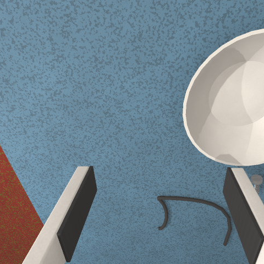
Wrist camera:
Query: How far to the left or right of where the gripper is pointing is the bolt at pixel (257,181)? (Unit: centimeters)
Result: right 13.3 cm
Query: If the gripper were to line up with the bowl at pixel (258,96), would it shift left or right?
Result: right
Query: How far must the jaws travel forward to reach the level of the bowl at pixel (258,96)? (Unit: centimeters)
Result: 13.8 cm
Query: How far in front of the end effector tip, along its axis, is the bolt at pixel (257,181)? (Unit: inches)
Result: 5.2 in
